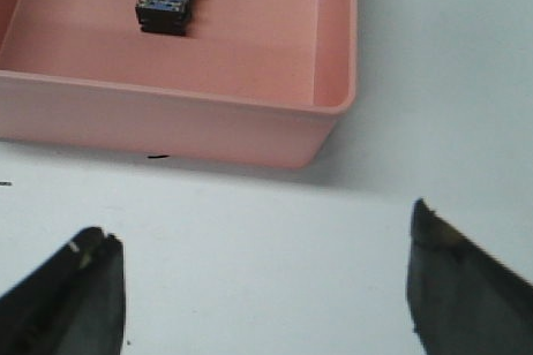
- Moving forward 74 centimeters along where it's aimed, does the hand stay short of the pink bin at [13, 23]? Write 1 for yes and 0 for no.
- 0
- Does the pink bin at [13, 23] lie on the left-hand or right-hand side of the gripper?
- The answer is left.
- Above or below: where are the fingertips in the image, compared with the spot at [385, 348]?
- In the image, the fingertips are above the spot at [385, 348].
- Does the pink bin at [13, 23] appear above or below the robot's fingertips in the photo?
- In the photo, the pink bin at [13, 23] is above the robot's fingertips.
